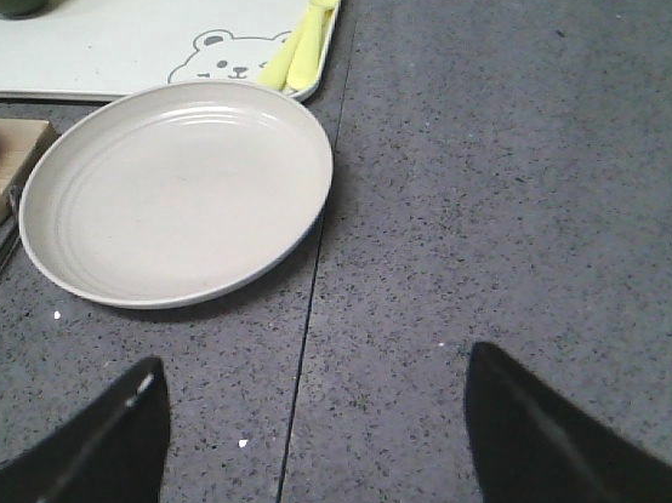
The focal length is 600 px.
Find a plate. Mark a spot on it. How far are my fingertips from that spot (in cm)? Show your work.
Where the fingertips would meet: pixel (326, 394), depth ≈ 11.7 cm
Plate: pixel (176, 190), depth ≈ 40.8 cm
Forward = object depth - fingertip depth = 40.8 - 11.7 = 29.1 cm
Right of the fingertips ≈ -9.5 cm
Down from the fingertips ≈ -5.9 cm
Straight-line distance = sqrt(forward^2 + right^2 + down^2) = sqrt(29.1^2 + (-9.5)^2 + (-5.9)^2) = 31.2 cm
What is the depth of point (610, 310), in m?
0.32
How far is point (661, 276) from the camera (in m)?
0.33
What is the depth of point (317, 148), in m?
0.39
